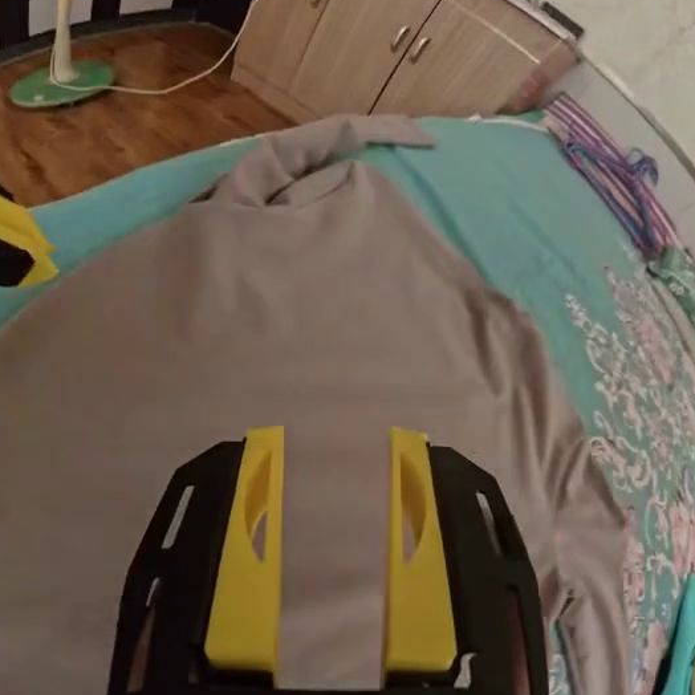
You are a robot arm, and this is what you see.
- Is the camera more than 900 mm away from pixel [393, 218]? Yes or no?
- No.
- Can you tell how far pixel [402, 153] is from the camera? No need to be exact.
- 51 cm.
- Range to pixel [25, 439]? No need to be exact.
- 17 cm.
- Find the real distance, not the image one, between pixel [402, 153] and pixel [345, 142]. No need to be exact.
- 10 cm.
